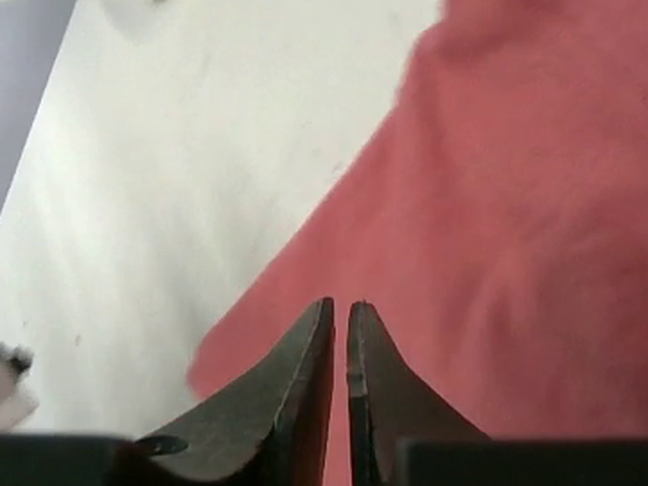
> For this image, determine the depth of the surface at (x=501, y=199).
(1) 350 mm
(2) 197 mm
2
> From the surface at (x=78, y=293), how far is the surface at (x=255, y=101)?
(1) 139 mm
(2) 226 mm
2
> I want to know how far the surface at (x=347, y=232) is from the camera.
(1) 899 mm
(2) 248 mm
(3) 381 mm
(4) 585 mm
2
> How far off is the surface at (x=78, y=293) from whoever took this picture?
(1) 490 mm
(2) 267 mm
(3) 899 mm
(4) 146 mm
1
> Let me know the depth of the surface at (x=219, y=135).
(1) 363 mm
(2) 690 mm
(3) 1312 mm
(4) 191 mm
1
